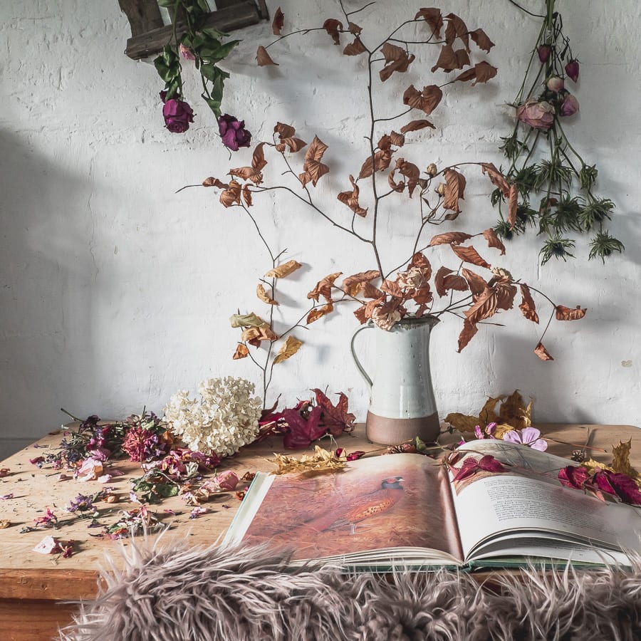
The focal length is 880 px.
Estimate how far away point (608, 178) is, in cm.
125.8
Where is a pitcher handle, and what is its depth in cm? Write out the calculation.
Pixel: (356, 357)
Edges: (358, 326), (370, 389)
Apparent size = sqrt((370 - 358)^2 + (389 - 326)^2) = 64 px
True size ≈ 8.7 cm
Distance from the camera = focal length * true size / apparent size = 880 * 8.7 / 64 = 119.6 cm
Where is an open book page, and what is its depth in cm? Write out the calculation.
Pixel: (355, 511)
Edges: (238, 516), (451, 509)
Apparent size = sqrt((451 - 238)^2 + (516 - 509)^2) = 213 px
True size ≈ 22.7 cm
Distance from the camera = focal length * true size / apparent size = 880 * 22.7 / 213 = 93.8 cm
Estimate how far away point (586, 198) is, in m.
1.261
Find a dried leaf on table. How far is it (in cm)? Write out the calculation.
Pixel: (308, 462)
Edges: (276, 464), (344, 461)
Apparent size = sqrt((344 - 276)^2 + (464 - 461)^2) = 68 px
True size ≈ 8.2 cm
Distance from the camera = focal length * true size / apparent size = 880 * 8.2 / 68 = 106.1 cm
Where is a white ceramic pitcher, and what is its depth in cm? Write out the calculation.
Pixel: (400, 382)
Edges: (400, 321), (402, 441)
Apparent size = sqrt((402 - 400)^2 + (441 - 321)^2) = 120 px
True size ≈ 15.7 cm
Distance from the camera = focal length * true size / apparent size = 880 * 15.7 / 120 = 115.1 cm
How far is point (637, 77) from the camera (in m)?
1.243
